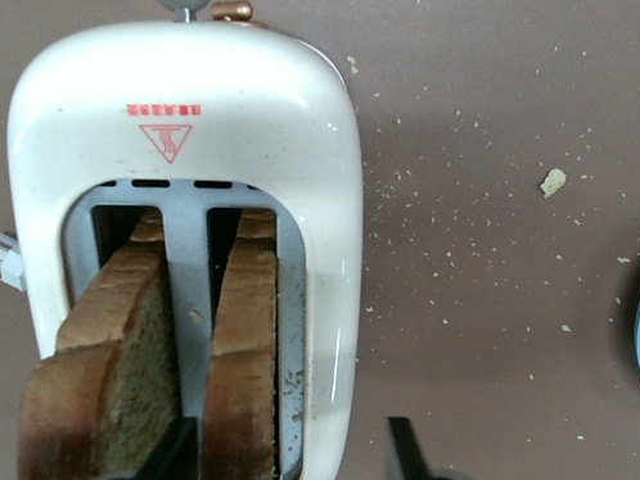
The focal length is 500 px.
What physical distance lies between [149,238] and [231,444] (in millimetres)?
102

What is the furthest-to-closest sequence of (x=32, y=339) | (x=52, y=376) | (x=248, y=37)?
(x=32, y=339), (x=248, y=37), (x=52, y=376)

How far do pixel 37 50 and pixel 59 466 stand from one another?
0.275 meters

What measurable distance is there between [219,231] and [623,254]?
0.305 metres

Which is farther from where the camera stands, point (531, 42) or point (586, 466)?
point (586, 466)

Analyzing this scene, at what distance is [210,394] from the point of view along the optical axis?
131 mm

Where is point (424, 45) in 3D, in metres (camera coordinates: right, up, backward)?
(0.065, 0.120, -0.309)

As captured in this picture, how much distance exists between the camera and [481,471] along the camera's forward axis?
422mm

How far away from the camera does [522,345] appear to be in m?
0.381

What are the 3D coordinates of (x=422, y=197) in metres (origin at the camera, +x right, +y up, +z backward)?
(0.070, 0.029, -0.341)

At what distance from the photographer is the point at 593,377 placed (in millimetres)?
391

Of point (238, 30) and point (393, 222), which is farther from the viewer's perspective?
point (393, 222)

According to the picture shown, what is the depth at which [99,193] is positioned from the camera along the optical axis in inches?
6.96

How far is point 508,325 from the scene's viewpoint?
375 mm

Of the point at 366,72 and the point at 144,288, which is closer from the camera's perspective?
the point at 144,288

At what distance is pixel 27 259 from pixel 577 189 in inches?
12.89

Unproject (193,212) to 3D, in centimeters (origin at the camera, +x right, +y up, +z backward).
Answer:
(-4.6, 1.0, -18.1)

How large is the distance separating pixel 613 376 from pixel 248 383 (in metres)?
0.368

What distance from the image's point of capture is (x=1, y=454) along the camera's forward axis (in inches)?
16.23

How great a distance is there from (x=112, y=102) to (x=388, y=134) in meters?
0.201

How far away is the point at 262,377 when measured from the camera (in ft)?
0.446

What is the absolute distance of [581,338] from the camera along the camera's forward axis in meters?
0.378

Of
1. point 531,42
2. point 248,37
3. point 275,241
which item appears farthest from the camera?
point 531,42
